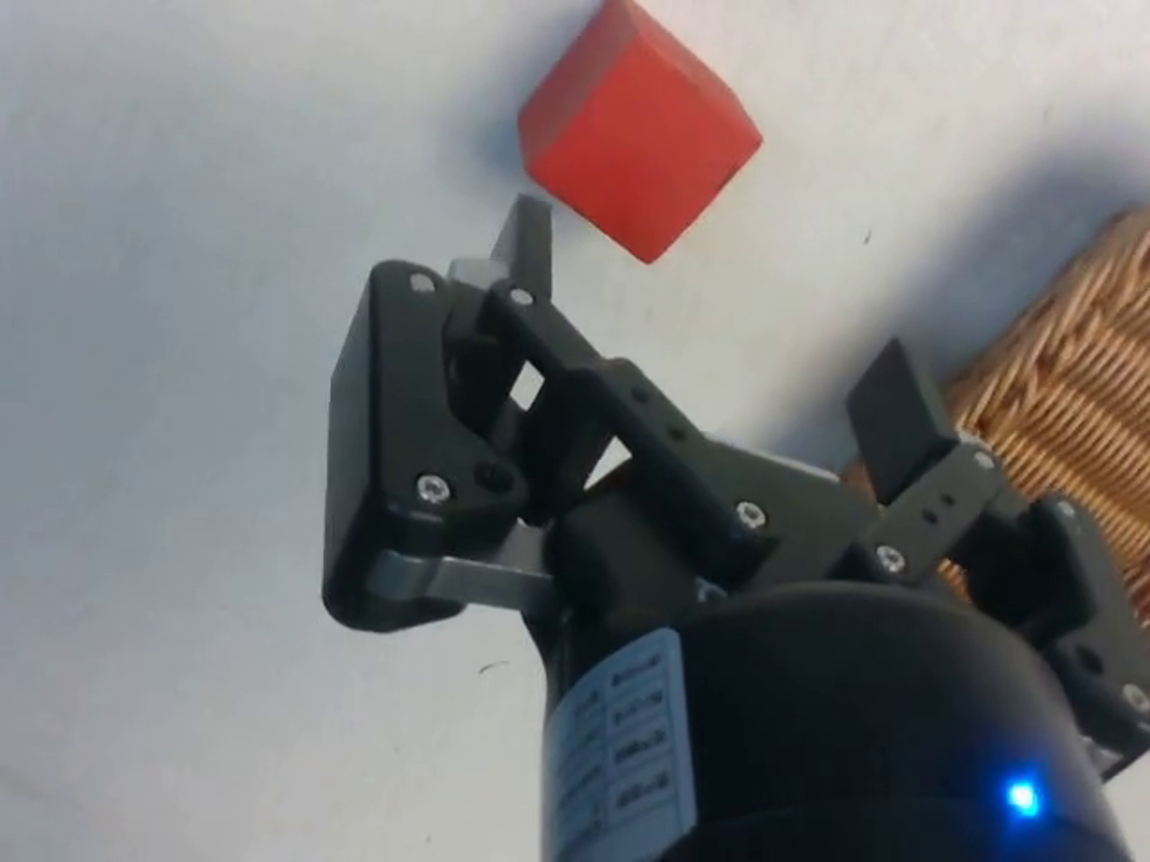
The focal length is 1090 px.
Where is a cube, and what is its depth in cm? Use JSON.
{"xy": [635, 126], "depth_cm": 30.3}
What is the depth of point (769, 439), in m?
0.432
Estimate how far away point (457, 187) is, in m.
0.361
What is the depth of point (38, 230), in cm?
35.9
